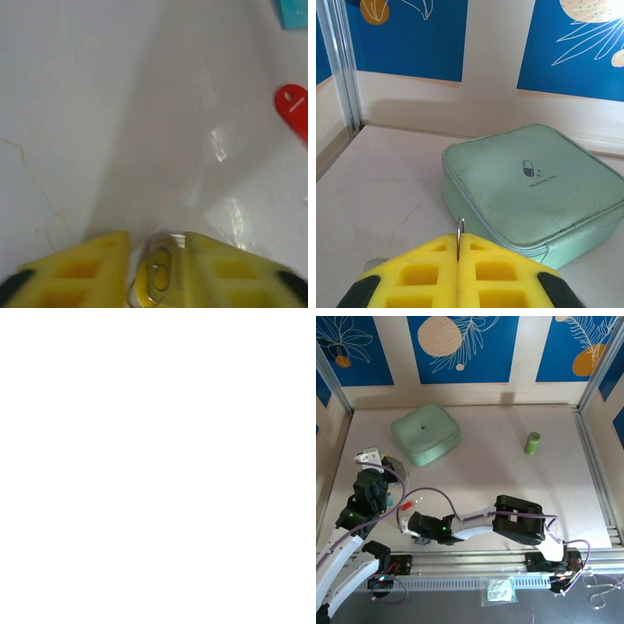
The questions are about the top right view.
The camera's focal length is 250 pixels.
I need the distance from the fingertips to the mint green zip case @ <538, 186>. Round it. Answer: about 0.31 m
